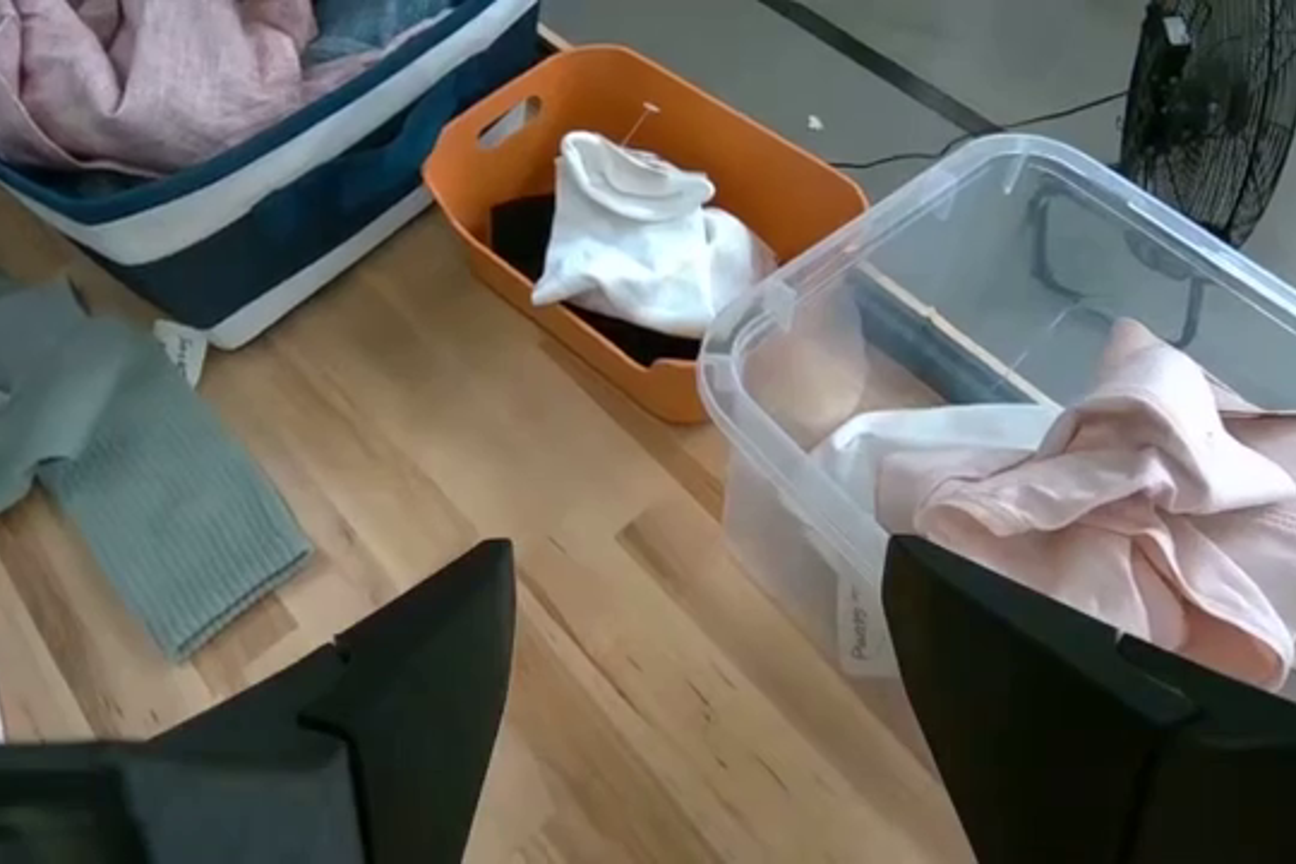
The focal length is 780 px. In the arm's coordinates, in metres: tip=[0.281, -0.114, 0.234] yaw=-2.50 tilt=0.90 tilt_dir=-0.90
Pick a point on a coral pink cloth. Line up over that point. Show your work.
Coral pink cloth: at (1177, 517)
Spot straight below the gripper: (686, 789)
Error right in the picture ≈ 0.142 m
Error up in the picture ≈ 0.055 m
Picture right, in the arm's axes = (cos(yaw), sin(yaw)) = (cos(-2.50), sin(-2.50)) = (-0.801, -0.598)
Picture up, in the arm's axes = (-sin(yaw), cos(yaw)) = (0.598, -0.801)
Move = error right · picture right + error up · picture up = 0.142 · (-0.801, -0.598) + 0.055 · (0.598, -0.801) = (-0.081, -0.129) m
Target = tip + move = (0.281, -0.114) + (-0.081, -0.129) = (0.200, -0.243) m
Length of the move = √((-0.081)² + (-0.129)²) = 0.152 m
Already lined up (within 0.02 m)? 0.152 ≥ 0.02, so no
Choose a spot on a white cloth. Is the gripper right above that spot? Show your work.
White cloth: at (654, 260)
Spot straight below the gripper: (686, 789)
Error right in the picture ≈ -0.010 m
Error up in the picture ≈ 0.229 m
Picture right, in the arm's axes = (cos(yaw), sin(yaw)) = (cos(-2.50), sin(-2.50)) = (-0.801, -0.598)
Picture up, in the arm's axes = (-sin(yaw), cos(yaw)) = (0.598, -0.801)
Move = error right · picture right + error up · picture up = -0.010 · (-0.801, -0.598) + 0.229 · (0.598, -0.801) = (0.145, -0.177) m
Target = tip + move = (0.281, -0.114) + (0.145, -0.177) = (0.426, -0.291) m
Length of the move = √(0.145² + (-0.177)²) = 0.229 m
Lined up (within 0.02 m)? 0.229 ≥ 0.02, so no
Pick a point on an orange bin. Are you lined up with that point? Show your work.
Orange bin: at (589, 87)
Spot straight below the gripper: (686, 789)
Error right in the picture ≈ -0.045 m
Error up in the picture ≈ 0.359 m
Picture right, in the arm's axes = (cos(yaw), sin(yaw)) = (cos(-2.50), sin(-2.50)) = (-0.801, -0.598)
Picture up, in the arm's axes = (-sin(yaw), cos(yaw)) = (0.598, -0.801)
Move = error right · picture right + error up · picture up = -0.045 · (-0.801, -0.598) + 0.359 · (0.598, -0.801) = (0.251, -0.261) m
Target = tip + move = (0.281, -0.114) + (0.251, -0.261) = (0.532, -0.375) m
Length of the move = √(0.251² + (-0.261)²) = 0.362 m
Lined up (within 0.02 m)? 0.362 ≥ 0.02, so no
